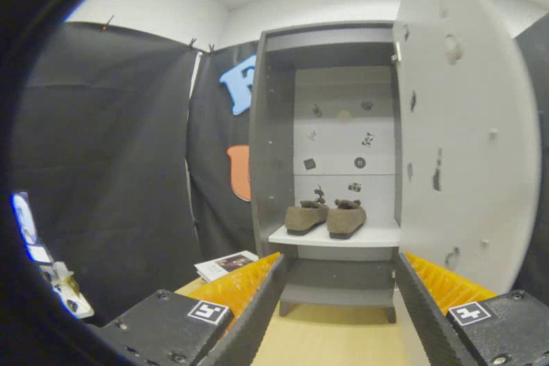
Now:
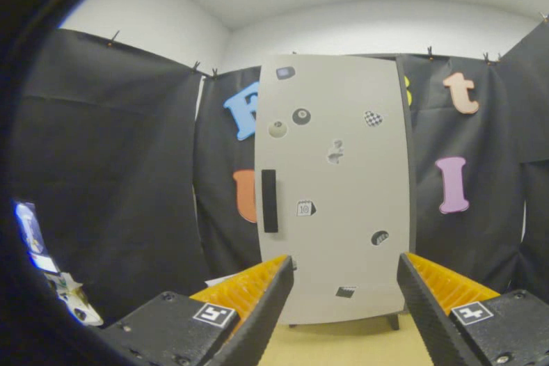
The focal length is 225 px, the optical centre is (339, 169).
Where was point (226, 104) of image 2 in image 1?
[222, 78]
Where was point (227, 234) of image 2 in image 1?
[221, 213]
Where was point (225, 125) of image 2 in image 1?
[220, 100]
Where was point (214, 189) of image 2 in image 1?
[208, 167]
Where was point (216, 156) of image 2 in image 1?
[210, 132]
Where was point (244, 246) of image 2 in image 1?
[238, 225]
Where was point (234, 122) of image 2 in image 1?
[230, 96]
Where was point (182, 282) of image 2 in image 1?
[175, 266]
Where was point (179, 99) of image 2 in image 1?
[173, 76]
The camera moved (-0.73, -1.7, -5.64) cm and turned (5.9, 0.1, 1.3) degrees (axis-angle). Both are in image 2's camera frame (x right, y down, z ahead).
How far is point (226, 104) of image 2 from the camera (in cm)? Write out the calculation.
Same point in image 1: (222, 78)
Lens distortion: too large to triangulate
Depth by eye ≈ 112.8 cm
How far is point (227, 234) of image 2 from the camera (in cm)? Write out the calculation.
Same point in image 1: (221, 213)
Lens distortion: too large to triangulate
Depth by eye ≈ 101.0 cm
